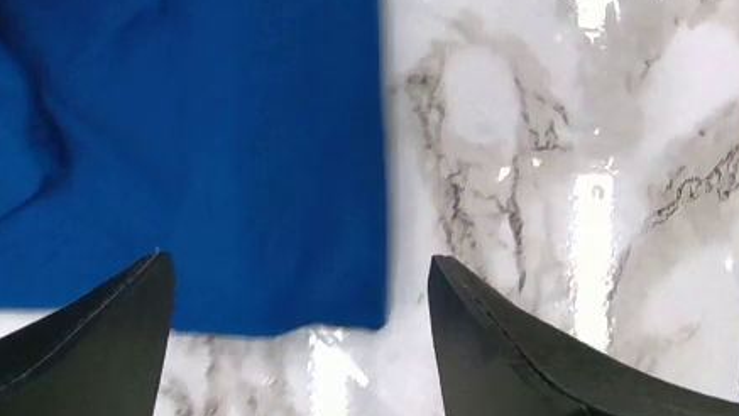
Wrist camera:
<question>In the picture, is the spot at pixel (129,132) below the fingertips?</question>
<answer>No.</answer>
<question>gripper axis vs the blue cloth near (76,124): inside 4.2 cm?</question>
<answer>No.</answer>
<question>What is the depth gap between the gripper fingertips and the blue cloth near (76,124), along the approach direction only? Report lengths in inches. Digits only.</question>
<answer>3.8</answer>
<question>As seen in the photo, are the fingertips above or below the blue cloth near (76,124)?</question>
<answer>Below.</answer>
